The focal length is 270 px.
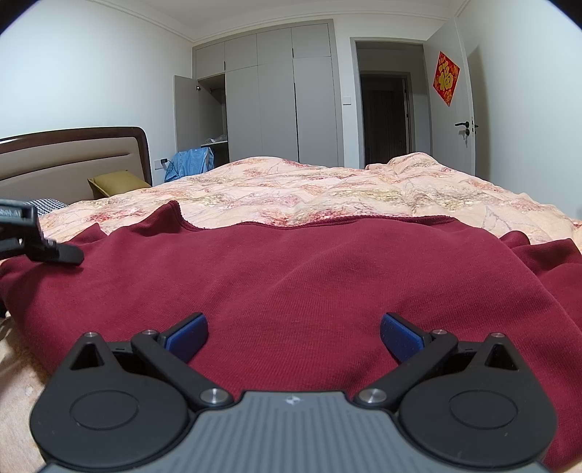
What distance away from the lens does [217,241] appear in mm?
272

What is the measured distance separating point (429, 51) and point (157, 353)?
318.5cm

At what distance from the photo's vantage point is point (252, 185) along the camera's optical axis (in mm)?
968

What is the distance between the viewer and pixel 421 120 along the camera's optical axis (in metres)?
3.394

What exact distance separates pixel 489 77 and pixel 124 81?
10.945ft

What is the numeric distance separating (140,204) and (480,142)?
2.771 meters

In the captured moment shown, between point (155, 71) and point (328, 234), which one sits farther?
point (155, 71)

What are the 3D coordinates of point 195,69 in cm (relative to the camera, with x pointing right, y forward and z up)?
(-124.9, 265.9, 229.7)

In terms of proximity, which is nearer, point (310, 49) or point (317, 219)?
point (317, 219)

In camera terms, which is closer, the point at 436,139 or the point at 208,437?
the point at 208,437

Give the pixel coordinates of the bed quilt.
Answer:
(327, 189)

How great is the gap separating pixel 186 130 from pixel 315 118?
1.505 m

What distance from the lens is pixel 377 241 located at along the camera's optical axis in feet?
0.724

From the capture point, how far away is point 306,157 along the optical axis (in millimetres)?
2783

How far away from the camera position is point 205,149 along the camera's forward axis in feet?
8.398

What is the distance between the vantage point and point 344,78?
2.413 meters

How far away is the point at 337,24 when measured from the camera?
216.7 cm

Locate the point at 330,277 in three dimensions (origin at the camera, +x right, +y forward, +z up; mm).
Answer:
(24, 177, -17)
